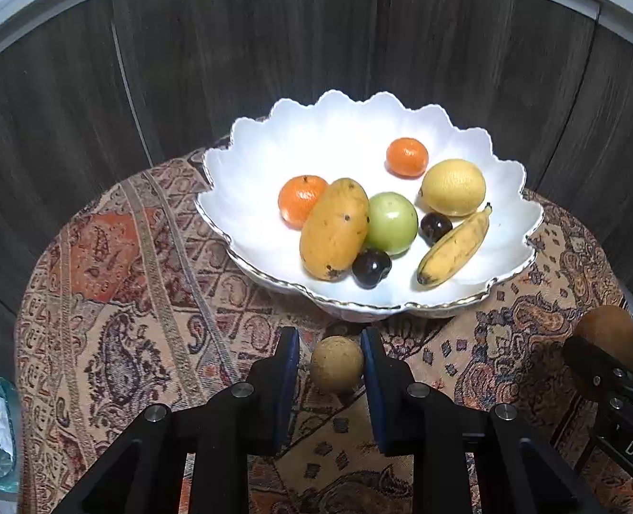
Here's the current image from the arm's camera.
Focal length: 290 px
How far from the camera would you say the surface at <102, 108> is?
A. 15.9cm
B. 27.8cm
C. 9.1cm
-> B.
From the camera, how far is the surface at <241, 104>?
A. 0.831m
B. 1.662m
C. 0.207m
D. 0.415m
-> D.
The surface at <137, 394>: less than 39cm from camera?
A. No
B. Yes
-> B.
